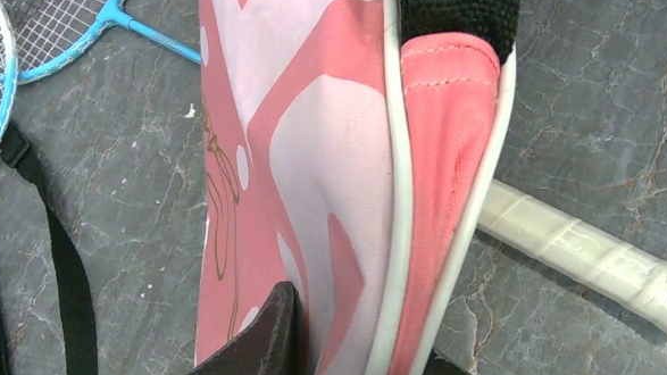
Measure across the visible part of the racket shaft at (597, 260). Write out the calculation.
True span: about 2.6 cm
Edges: (586, 286), (609, 234)
Span in the image = sqrt((609 - 586)^2 + (286 - 234)^2) = 57 px
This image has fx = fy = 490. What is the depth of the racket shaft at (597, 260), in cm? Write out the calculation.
Depth = focal length * true span / span in the image = 490 * 2.6 / 57 = 22.4 cm
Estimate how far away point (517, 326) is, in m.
0.25
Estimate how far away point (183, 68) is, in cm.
33.7
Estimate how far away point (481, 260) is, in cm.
26.1
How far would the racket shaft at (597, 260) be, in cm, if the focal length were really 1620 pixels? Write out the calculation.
Depth = focal length * true span / span in the image = 1620 * 2.6 / 57 = 73.9 cm
